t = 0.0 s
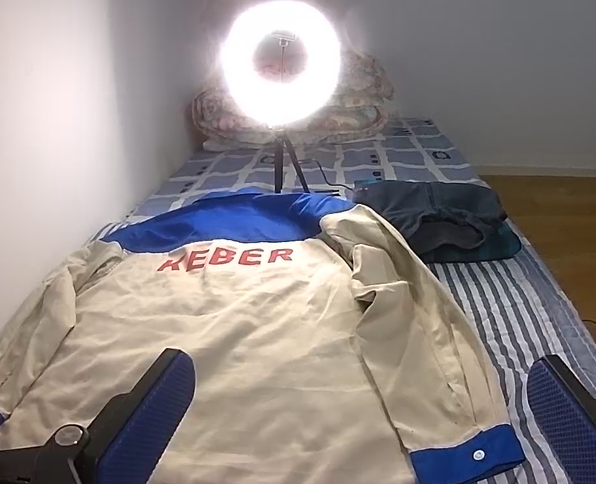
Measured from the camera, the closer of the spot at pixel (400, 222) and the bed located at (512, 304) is the bed located at (512, 304).
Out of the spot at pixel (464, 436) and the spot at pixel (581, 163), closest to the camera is the spot at pixel (464, 436).
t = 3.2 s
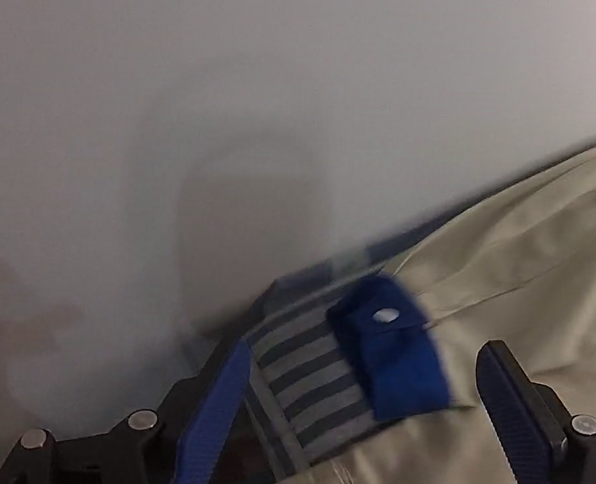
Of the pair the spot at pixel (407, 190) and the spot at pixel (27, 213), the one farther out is the spot at pixel (407, 190).
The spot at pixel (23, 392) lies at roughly 27.4 centimetres from the camera.
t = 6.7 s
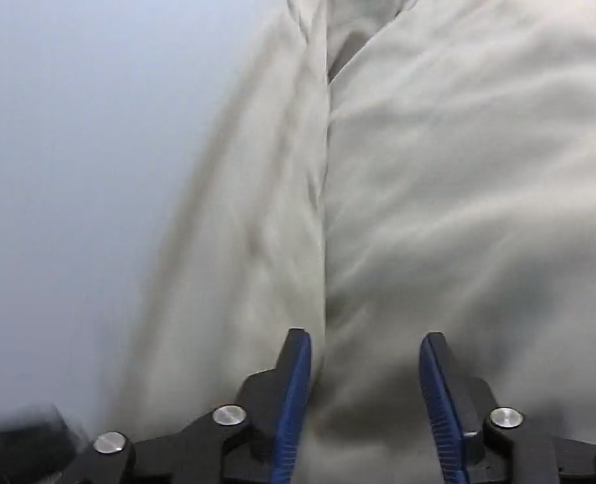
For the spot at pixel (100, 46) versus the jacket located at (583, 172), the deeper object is the spot at pixel (100, 46).
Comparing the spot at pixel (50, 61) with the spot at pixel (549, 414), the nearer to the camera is the spot at pixel (549, 414).
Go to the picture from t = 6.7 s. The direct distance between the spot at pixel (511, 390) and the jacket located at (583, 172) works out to 9.6 centimetres.
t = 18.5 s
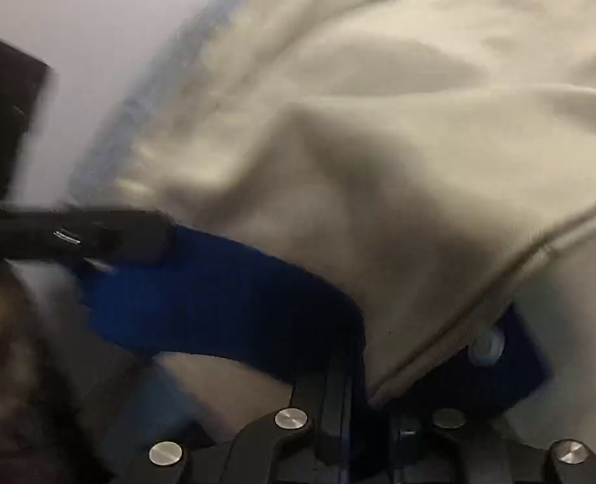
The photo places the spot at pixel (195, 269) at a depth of 12.7 centimetres.
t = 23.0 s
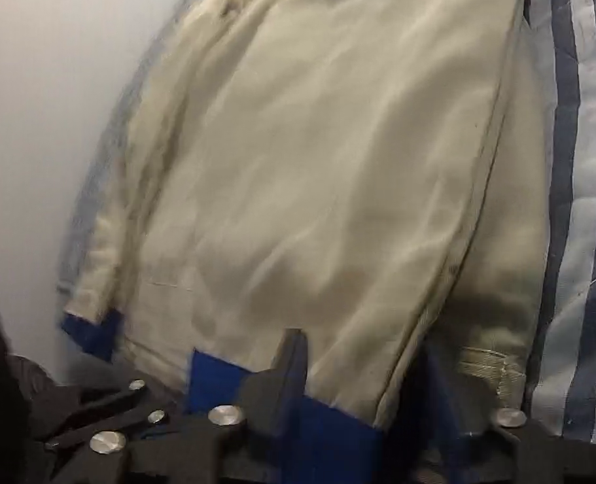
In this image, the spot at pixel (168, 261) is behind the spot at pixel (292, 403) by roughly 17.7 centimetres.
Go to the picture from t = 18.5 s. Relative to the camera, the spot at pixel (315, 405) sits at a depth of 8.5 centimetres.
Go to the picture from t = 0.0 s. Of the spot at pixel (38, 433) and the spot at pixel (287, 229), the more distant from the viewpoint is the spot at pixel (287, 229).
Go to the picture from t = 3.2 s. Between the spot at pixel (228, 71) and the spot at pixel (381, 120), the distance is 10.4 centimetres.
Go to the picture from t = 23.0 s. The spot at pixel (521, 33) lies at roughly 14.1 centimetres from the camera.
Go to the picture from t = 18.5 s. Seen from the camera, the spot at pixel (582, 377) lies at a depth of 9.8 centimetres.
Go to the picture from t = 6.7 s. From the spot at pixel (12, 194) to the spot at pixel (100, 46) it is 19.7 centimetres.
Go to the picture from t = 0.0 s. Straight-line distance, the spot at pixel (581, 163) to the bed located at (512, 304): 196.6 centimetres.
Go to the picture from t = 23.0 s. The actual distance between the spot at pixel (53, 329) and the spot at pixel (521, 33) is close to 77.1 centimetres.
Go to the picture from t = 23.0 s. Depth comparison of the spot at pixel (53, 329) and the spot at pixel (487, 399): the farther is the spot at pixel (53, 329).
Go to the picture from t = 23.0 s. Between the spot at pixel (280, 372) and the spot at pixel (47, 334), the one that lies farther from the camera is the spot at pixel (47, 334).
